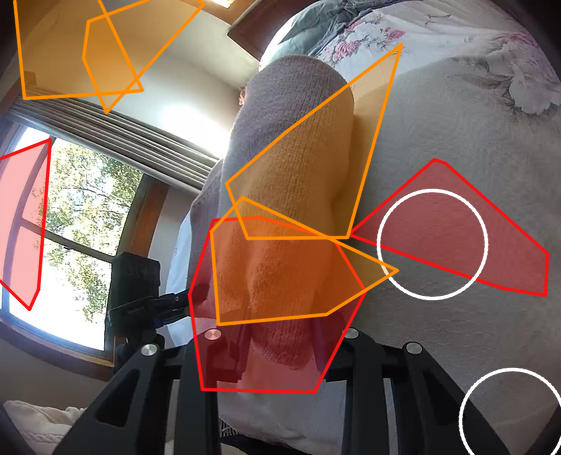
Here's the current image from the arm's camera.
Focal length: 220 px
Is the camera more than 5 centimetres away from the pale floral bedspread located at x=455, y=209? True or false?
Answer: true
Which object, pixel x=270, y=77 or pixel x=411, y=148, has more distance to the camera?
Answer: pixel x=270, y=77
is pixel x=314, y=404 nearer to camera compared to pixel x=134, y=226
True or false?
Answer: true
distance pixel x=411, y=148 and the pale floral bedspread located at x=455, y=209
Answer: around 5.9 centimetres
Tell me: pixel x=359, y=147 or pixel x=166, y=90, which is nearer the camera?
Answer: pixel x=359, y=147
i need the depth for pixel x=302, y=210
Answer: around 11.5 centimetres
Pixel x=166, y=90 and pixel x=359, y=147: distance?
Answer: around 195.0 centimetres
